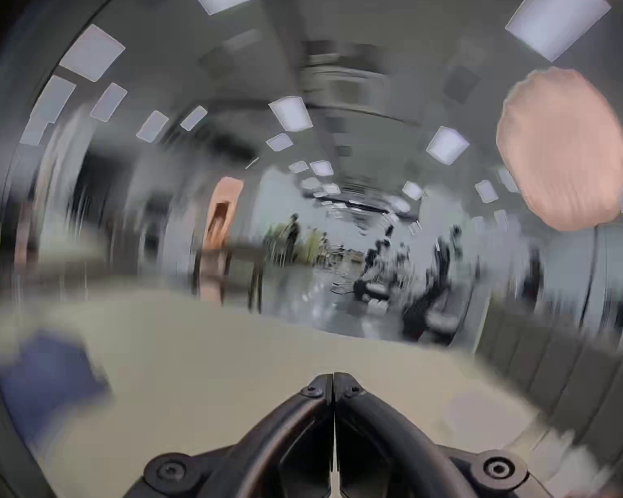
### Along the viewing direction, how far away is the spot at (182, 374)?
The camera sees the spot at (182, 374) at a depth of 22.3 inches.

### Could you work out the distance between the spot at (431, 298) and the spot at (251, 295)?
A string stretched from the spot at (431, 298) to the spot at (251, 295) would measure 82.0 inches.

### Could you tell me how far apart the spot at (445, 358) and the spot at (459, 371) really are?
The distance separating the spot at (445, 358) and the spot at (459, 371) is roughly 5.3 inches.

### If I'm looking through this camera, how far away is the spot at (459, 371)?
Along the camera's viewing axis, the spot at (459, 371) is 28.6 inches out.

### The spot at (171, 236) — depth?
Relative to the camera, the spot at (171, 236) sits at a depth of 110.4 inches.

